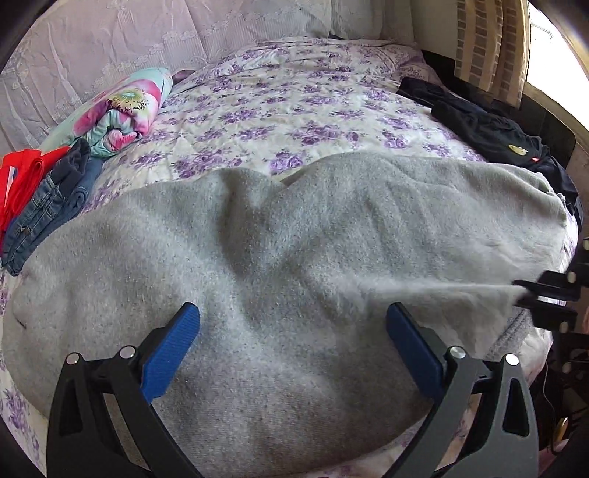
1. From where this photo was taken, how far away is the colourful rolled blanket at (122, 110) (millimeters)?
275
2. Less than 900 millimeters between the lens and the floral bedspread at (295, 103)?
yep
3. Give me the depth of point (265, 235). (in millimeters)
135
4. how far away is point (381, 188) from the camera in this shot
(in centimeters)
14
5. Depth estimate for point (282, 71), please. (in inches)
21
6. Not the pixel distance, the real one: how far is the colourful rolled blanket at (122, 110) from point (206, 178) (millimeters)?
326
